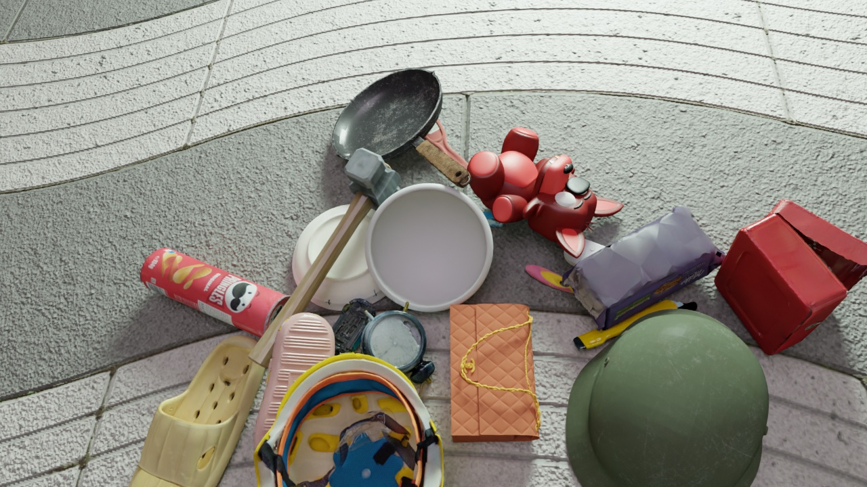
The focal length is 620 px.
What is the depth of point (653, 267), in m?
0.792
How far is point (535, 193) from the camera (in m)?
0.825
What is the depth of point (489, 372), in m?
0.768
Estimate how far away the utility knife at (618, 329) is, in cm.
81.9
